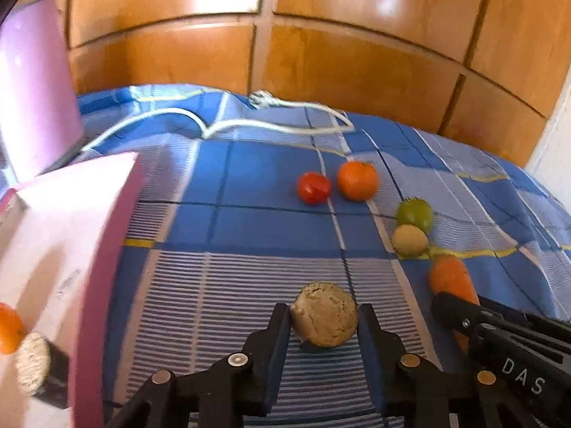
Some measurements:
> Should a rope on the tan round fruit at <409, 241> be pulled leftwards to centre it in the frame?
Yes.
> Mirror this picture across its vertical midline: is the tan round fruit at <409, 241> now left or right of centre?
Left.
